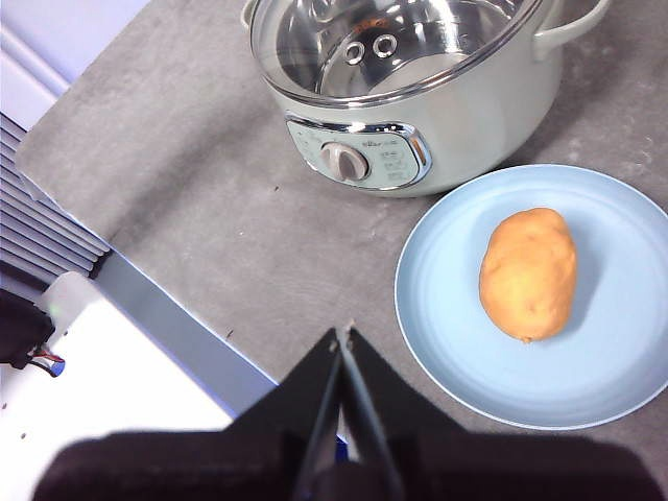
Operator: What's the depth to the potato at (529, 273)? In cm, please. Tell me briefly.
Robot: Estimated at 30.3 cm.
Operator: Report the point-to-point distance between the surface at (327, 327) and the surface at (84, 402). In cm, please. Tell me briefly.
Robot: Close to 26.3 cm.
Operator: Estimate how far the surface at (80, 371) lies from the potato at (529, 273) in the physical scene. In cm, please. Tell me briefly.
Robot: They're about 44.3 cm apart.
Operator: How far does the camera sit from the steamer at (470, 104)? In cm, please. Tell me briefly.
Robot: Somewhere near 32.4 cm.
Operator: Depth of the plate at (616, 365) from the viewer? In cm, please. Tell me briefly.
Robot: It's roughly 31.2 cm from the lens.
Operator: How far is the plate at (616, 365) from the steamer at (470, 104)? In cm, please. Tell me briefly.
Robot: Roughly 20.0 cm.
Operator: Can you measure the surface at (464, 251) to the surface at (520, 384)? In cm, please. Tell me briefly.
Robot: My estimate is 11.2 cm.
